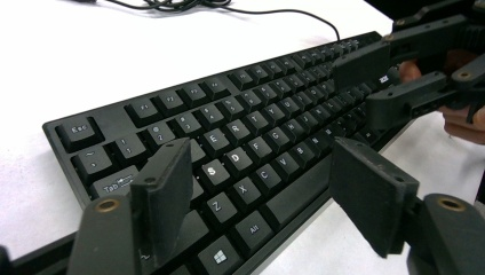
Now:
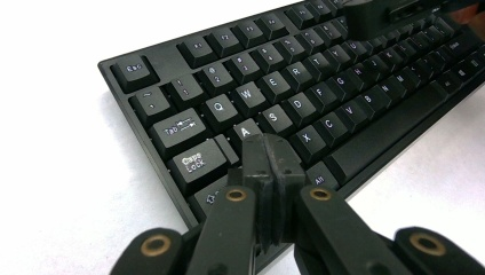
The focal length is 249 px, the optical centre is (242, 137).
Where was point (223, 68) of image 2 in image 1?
[167, 127]
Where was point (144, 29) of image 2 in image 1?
[96, 90]
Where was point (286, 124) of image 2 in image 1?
[224, 177]
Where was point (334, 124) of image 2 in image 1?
[269, 175]
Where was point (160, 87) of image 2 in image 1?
[104, 146]
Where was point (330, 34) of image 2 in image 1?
[267, 95]
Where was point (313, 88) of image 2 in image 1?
[251, 143]
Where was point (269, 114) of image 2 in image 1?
[208, 168]
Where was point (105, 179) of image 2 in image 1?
[38, 241]
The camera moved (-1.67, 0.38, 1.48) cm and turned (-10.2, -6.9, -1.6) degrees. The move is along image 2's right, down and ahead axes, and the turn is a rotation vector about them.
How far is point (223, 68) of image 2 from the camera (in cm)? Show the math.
In image 1: (167, 127)
Lens distortion: small
With the camera's turn undone = (167, 127) rotated by (10.2, 6.9, 1.6) degrees = (198, 81)
Shift in x = 198 - 223 = -25 px
Pixels from centre = 198 - 242 = -44 px
Depth = (focal length · move right - pixels from centre · move ahead) / shift = (249 · (-1.67) - (-44) · 1.48) / (-25) = (-415.83 - (-65.12)) / (-25) = -350.71 / (-25) = 14.0 cm
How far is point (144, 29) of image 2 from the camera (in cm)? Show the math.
In image 1: (96, 90)
Lens distortion: small
With the camera's turn undone = (96, 90) rotated by (10.2, 6.9, 1.6) degrees = (130, 43)
Shift in x = 130 - 144 = -14 px
Pixels from centre = 130 - 242 = -112 px
Depth = (focal length · move right - pixels from centre · move ahead) / shift = (249 · (-1.67) - (-112) · 1.48) / (-14) = (-415.83 - (-165.76)) / (-14) = -250.07 / (-14) = 17.9 cm
